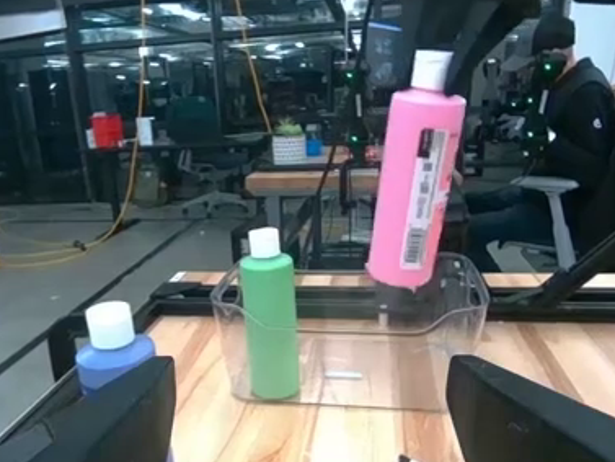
Question: In image pixel coordinates, with x growing rightward, does the pink bottle near (x=416, y=168) have a smaller x value than the green bottle near (x=269, y=322)?
[A] no
[B] yes
Answer: [A]

Question: If a strip of tape covers one side edge of the picture far enough to hide the green bottle near (x=269, y=322) but not the pink bottle near (x=416, y=168), which edge is it on: left or right?
[A] right
[B] left
Answer: [B]

